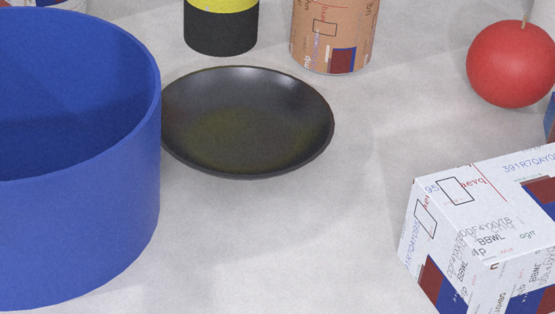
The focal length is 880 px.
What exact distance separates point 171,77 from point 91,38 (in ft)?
0.39

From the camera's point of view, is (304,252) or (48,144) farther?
(48,144)

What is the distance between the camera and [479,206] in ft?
1.58

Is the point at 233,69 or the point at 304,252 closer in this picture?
the point at 304,252

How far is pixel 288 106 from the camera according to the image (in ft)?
2.07

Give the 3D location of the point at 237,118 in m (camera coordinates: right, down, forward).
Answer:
(-0.029, -0.028, 0.626)

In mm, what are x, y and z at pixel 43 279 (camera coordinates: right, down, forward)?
(-126, 66, 473)

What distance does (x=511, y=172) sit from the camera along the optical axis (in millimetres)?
505

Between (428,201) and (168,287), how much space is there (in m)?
0.16

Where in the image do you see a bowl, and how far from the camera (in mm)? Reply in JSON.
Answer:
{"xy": [244, 122], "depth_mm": 622}

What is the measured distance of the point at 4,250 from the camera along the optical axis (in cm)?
45.2

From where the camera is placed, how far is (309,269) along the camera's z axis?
523 mm

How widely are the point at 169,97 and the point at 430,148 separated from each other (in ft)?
0.62

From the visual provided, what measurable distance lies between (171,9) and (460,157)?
0.926 ft

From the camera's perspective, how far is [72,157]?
581mm

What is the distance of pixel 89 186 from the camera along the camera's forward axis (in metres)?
0.45

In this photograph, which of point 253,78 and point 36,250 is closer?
point 36,250

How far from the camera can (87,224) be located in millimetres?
464
